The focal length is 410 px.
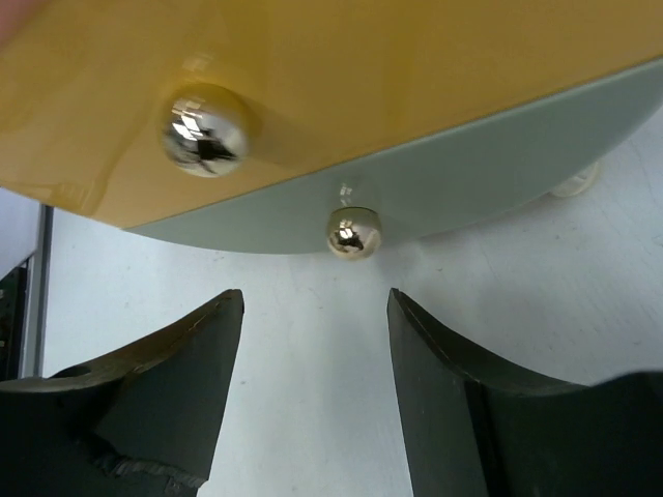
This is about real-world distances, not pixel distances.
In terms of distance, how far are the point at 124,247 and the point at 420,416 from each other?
345mm

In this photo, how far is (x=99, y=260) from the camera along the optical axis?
38.8 cm

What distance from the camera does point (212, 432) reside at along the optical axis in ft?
0.371

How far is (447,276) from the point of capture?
19.8 cm

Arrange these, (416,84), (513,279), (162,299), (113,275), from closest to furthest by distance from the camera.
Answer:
(416,84) < (513,279) < (162,299) < (113,275)

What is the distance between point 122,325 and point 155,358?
0.290m

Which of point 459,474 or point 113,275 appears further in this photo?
point 113,275

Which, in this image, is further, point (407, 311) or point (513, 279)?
point (513, 279)

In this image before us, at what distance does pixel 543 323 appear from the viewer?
0.169 metres

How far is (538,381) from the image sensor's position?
0.233 feet

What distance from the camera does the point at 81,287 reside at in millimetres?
393

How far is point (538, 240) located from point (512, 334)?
44 millimetres

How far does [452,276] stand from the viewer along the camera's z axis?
0.196 metres

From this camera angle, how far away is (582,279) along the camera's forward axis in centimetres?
16.6

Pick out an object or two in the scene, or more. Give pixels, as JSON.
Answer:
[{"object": "small gold knob", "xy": [353, 231]}]

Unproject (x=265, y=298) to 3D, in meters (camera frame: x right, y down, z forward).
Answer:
(-0.042, 0.028, 0.258)

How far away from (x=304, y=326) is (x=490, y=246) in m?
0.111

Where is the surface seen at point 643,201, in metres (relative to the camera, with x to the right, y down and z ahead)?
(0.126, -0.022, 0.162)
